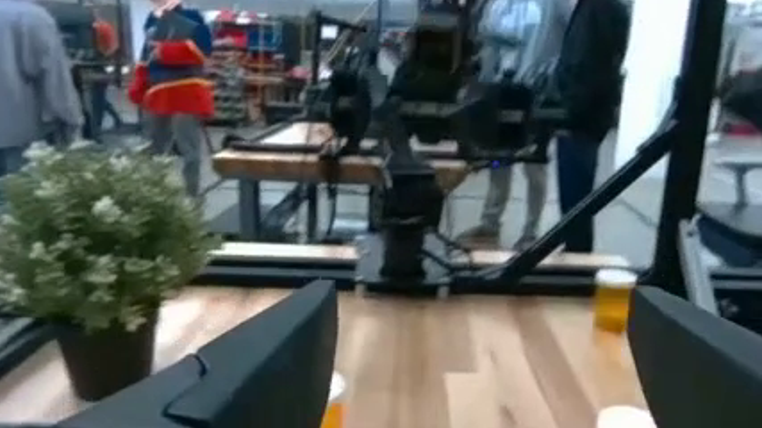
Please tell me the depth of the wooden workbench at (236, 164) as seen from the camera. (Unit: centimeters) 170.2 cm
